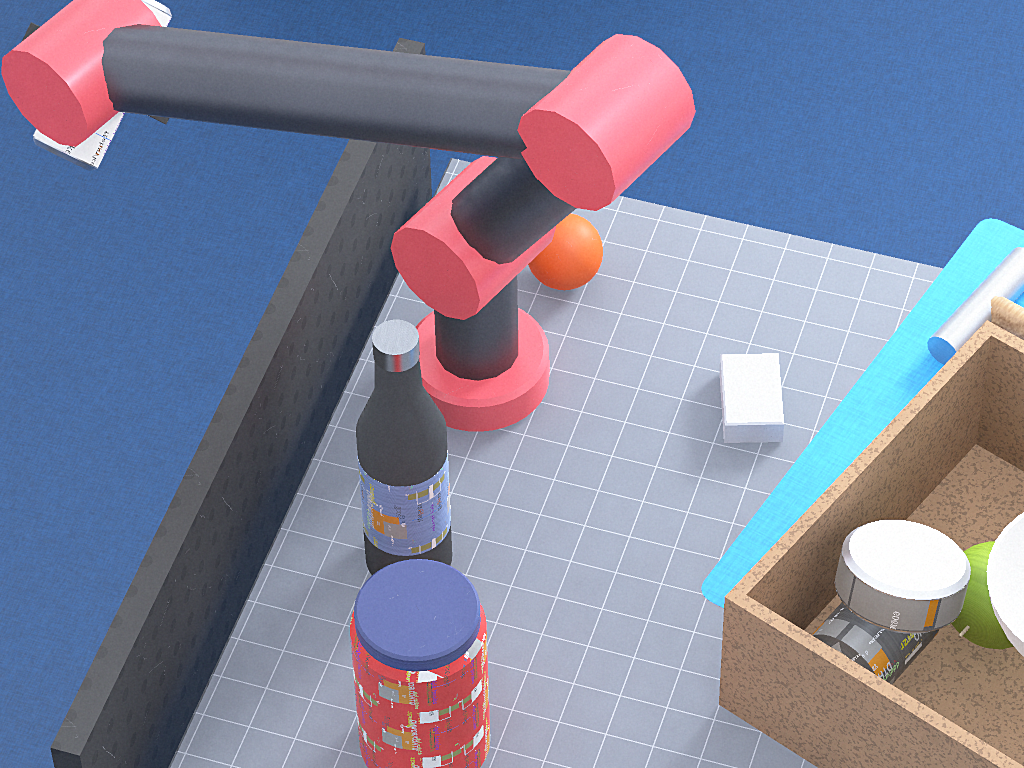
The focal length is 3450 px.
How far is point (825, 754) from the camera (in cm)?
225.2
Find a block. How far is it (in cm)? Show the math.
Pixel: (751, 398)
Edges: (721, 399), (781, 396)
Size in pixels = √((781 − 721)² + (399 − 396)²) = 60 px
Actual size ≈ 4.3 cm
Distance from the camera = focal length × actual size / size in pixels = 3450 × 4.3 / 60 = 247.2 cm
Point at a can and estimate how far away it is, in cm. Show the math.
Pixel: (902, 576)
Edges: (839, 562), (965, 591)
Size in pixels = √((965 − 839)² + (591 − 562)²) = 129 px
Actual size ≈ 8.3 cm
Distance from the camera = focal length × actual size / size in pixels = 3450 × 8.3 / 129 = 222.0 cm
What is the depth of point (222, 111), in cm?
226.1
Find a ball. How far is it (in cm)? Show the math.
Pixel: (569, 255)
Edges: (549, 286), (593, 226)
Size in pixels = √((593 − 549)² + (286 − 226)²) = 74 px
Actual size ≈ 5.4 cm
Distance from the camera = focal length × actual size / size in pixels = 3450 × 5.4 / 74 = 251.8 cm
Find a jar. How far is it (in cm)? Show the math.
Pixel: (420, 668)
Edges: (353, 666), (487, 662)
Size in pixels = √((487 − 353)² + (666 − 662)²) = 134 px
Actual size ≈ 8.5 cm
Distance from the camera = focal length × actual size / size in pixels = 3450 × 8.5 / 134 = 218.8 cm
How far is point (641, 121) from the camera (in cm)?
215.6
